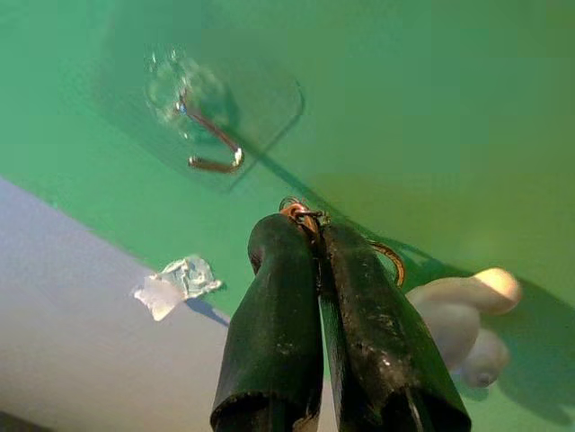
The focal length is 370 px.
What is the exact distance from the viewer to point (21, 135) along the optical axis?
0.456ft

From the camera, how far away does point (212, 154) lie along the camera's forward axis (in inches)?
4.80

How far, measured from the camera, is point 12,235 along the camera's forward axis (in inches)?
8.06

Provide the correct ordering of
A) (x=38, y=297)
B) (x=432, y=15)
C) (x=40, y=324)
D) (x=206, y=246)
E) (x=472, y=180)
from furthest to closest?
1. (x=40, y=324)
2. (x=38, y=297)
3. (x=206, y=246)
4. (x=472, y=180)
5. (x=432, y=15)

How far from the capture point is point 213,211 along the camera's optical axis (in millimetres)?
140

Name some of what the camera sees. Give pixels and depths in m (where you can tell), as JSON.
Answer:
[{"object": "metal prong", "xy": [216, 166], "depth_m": 0.125}, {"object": "key ring", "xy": [304, 211]}, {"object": "white fob", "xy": [458, 315], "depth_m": 0.126}]

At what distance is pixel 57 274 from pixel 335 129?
206mm

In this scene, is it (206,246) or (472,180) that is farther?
(206,246)

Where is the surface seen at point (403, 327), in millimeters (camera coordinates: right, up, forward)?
(19, -19, 61)

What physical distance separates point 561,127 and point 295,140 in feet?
0.234

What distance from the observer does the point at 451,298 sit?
5.07 inches

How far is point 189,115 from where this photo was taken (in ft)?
0.374

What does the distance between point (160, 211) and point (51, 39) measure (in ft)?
0.222

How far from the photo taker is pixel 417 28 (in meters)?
0.087

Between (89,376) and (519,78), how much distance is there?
0.426m

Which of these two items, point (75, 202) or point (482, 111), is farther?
point (75, 202)

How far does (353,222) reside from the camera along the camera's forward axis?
5.01 inches

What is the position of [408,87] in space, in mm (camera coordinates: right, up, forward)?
(32, 33, 96)
